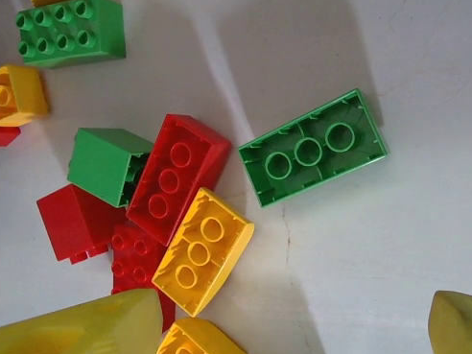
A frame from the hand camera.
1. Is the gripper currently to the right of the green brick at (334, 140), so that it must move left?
No.
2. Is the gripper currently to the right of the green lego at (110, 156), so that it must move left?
Yes.
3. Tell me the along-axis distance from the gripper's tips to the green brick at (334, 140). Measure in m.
0.089
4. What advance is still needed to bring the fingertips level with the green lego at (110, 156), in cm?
11.1
